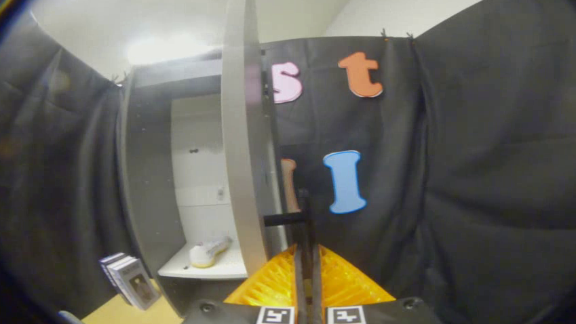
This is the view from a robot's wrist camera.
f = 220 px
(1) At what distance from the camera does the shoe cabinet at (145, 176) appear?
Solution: 49.9 centimeters
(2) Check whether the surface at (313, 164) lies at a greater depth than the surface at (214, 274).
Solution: yes
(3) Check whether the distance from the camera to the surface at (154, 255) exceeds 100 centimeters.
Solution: no
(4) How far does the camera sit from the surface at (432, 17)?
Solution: 69.7 centimeters
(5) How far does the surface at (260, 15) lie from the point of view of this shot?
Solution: 165.4 centimeters
